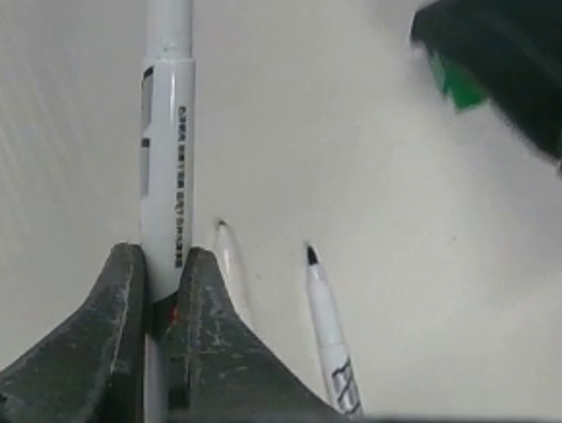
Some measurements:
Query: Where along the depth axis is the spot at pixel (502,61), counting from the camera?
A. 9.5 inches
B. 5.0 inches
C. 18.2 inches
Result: A
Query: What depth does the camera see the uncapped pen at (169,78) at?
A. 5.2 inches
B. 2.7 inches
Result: A
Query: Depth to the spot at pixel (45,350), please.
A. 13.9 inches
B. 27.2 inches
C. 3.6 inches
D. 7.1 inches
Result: C
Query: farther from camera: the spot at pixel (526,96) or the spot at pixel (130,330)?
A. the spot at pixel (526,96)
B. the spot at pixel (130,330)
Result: A
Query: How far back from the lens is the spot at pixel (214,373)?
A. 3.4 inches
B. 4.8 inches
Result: A
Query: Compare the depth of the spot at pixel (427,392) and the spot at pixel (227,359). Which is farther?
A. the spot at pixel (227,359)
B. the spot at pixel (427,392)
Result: B
